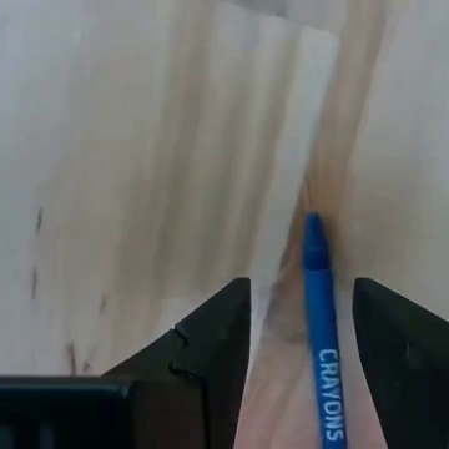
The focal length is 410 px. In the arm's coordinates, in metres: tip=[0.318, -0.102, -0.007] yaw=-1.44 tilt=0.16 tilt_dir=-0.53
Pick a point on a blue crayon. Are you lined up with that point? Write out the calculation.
Blue crayon: pixel (321, 326)
Going straight down, the gripper lands at: (307, 295)
Offset right in the picture ≈ 0.004 m
Offset up in the picture ≈ -0.009 m
Picture right, in the arm's axes = (cos(yaw), sin(yaw)) = (cos(-1.44), sin(-1.44)) = (0.130, -0.991)
Picture up, in the arm's axes = (-sin(yaw), cos(yaw)) = (0.991, 0.130)
Move = offset right × picture right + offset up × picture up = 0.004 × (0.130, -0.991) + (-0.009) × (0.991, 0.130) = (-0.008, -0.005) m
New position = tip + move = (0.318, -0.102) + (-0.008, -0.005) = (0.310, -0.107) m
Distance to move = √((-0.008)² + (-0.005)²) = 0.009 m
Lined up (within 0.02 m)? 0.009 < 0.02, so yes
